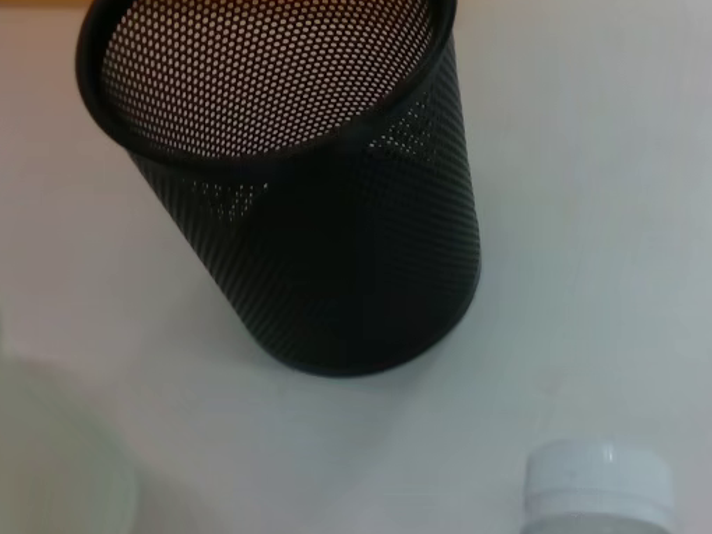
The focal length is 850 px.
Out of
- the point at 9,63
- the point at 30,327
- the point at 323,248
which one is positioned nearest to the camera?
the point at 323,248

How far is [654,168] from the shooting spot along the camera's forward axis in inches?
10.38

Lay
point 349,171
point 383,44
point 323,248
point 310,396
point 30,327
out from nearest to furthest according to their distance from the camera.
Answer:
point 349,171
point 323,248
point 383,44
point 310,396
point 30,327

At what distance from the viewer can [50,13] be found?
1.184 feet

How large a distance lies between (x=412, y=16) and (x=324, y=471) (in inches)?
4.83

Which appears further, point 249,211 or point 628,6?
point 628,6

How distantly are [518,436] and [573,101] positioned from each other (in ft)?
0.389

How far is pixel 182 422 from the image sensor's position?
25.2 cm

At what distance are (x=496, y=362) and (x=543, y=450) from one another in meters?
0.030

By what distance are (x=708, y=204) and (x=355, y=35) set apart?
0.118 m

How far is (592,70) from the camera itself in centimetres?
28.9

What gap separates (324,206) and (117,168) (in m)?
0.154

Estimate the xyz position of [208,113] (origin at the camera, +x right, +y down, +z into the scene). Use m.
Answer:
(-0.039, -0.040, 0.226)

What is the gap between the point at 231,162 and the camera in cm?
16.4

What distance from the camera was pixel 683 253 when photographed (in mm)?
247

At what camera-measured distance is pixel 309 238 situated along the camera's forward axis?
0.617ft

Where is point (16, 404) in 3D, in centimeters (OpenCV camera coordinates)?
(-10.1, 4.1, 25.7)

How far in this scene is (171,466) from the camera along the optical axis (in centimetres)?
24.6

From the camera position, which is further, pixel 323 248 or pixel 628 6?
pixel 628 6

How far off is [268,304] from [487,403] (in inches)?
2.67

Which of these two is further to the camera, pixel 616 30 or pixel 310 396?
pixel 616 30

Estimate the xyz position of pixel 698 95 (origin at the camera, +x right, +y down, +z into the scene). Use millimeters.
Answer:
(110, -55, 274)

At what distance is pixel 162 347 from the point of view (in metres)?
0.267
